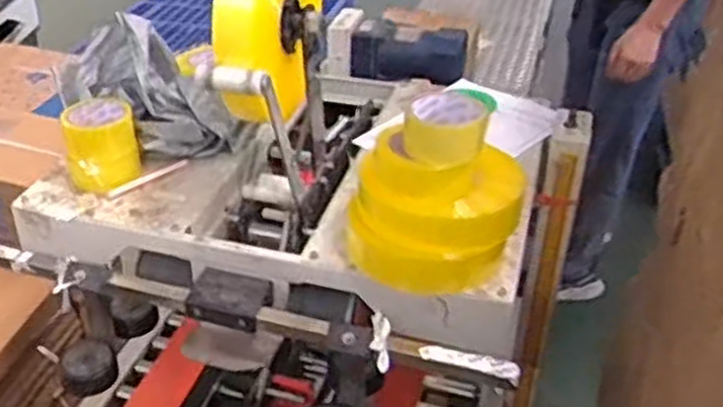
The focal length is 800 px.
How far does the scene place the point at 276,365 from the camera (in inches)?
54.77

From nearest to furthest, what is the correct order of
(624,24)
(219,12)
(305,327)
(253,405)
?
(219,12), (305,327), (253,405), (624,24)

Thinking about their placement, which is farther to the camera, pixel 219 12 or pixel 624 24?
pixel 624 24

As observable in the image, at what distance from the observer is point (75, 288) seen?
99.7 cm

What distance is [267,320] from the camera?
0.964m

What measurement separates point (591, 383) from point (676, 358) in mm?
1236

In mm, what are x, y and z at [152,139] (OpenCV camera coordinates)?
(-298, -92, 1113)

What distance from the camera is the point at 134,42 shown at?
1164mm

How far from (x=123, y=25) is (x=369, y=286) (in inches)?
21.55

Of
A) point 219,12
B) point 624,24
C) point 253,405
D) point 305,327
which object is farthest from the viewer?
point 624,24

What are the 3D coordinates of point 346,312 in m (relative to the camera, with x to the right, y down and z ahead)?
(-0.021, 0.135, 1.004)

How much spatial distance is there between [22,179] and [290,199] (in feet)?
2.518

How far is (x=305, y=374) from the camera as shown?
55.45 inches

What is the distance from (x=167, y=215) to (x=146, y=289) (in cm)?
10.0

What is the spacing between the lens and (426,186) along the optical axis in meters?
0.932

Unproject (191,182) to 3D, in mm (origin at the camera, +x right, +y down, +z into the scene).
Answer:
(-241, -29, 1116)

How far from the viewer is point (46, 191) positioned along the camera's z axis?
3.548 feet

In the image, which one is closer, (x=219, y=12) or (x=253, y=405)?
(x=219, y=12)

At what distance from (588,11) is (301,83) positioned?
1.350 meters

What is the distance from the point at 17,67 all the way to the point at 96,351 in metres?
1.155

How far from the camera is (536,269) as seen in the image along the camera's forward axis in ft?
4.330

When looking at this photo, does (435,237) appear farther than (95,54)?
No

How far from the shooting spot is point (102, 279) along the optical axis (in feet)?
3.298
